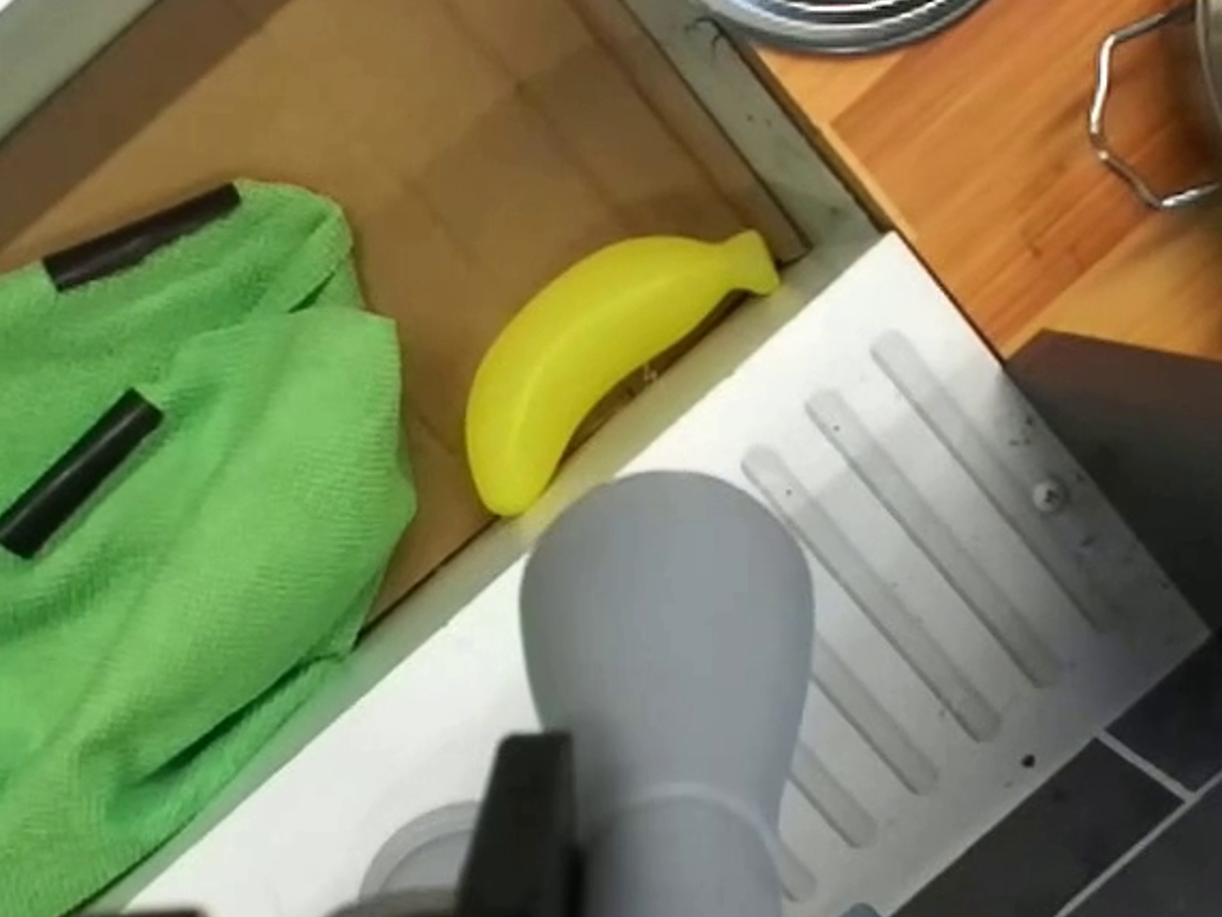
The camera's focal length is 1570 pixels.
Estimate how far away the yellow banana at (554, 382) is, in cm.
40.5
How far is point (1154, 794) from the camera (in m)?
0.305
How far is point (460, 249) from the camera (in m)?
0.412
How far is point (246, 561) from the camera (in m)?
0.376
